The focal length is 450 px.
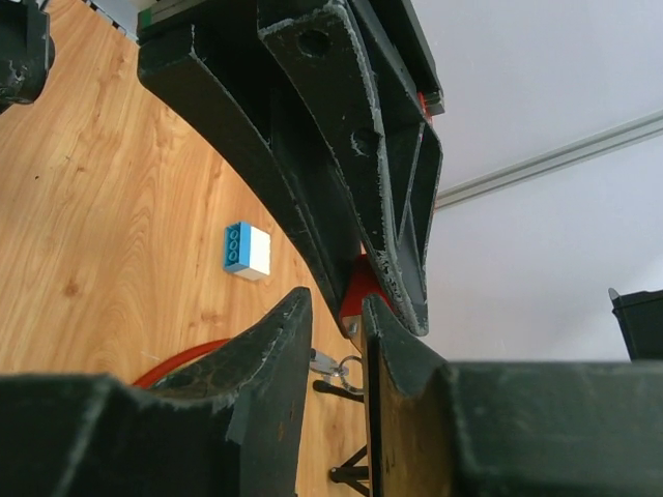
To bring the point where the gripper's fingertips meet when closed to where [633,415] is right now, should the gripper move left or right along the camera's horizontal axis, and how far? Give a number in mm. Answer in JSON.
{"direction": "right", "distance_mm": 21}

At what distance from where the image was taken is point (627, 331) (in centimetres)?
50.3

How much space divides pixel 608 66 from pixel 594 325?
41.4 centimetres

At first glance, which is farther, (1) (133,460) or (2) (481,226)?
(2) (481,226)

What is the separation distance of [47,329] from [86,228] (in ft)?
0.359

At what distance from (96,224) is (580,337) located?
711 mm

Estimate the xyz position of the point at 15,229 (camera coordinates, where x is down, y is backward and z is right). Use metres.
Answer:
(-0.017, -0.407, -0.282)

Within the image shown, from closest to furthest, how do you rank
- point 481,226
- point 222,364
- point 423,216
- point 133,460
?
point 133,460 → point 222,364 → point 423,216 → point 481,226

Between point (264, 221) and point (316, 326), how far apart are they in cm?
19.2

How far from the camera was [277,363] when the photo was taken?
9.0 cm

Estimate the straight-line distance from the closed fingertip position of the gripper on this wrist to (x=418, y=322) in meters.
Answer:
0.034

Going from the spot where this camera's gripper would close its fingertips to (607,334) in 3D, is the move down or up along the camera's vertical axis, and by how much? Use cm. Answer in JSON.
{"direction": "down", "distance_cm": 12.0}

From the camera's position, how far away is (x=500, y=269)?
0.833 metres

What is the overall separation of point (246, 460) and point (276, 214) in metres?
0.096

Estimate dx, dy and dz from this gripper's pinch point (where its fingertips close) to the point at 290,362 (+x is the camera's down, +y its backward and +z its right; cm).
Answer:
(1.1, 3.9, -1.1)

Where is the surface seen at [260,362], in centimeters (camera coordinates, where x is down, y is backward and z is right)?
(2.2, -8.6, -1.3)

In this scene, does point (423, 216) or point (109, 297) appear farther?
point (109, 297)

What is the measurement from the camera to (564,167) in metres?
0.840

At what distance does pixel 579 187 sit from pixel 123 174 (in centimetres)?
75.9

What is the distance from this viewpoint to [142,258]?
504 mm

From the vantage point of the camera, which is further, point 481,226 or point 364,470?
point 481,226

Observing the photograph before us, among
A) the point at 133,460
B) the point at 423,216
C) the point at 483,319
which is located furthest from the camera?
the point at 483,319

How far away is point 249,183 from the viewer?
0.147 metres

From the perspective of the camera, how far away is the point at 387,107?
0.482 ft

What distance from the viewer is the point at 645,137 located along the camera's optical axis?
76.7cm

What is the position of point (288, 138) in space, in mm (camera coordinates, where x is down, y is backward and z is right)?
(-35, -144, -14)

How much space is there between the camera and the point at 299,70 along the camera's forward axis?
110 mm
